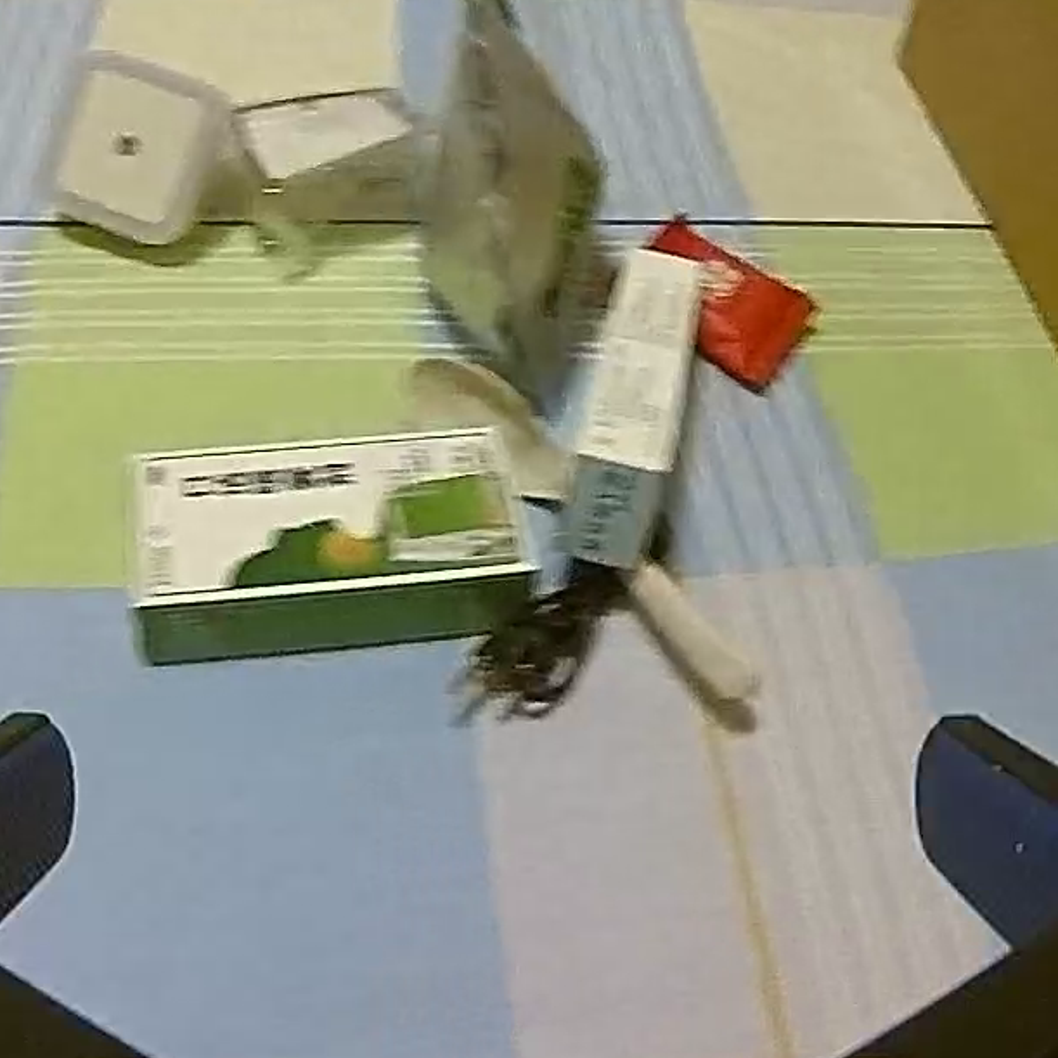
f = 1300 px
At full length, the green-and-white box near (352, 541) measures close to 11.2 centimeters.
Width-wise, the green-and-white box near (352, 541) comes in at 6.1 centimeters.
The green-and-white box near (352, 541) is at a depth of 36.7 centimeters.
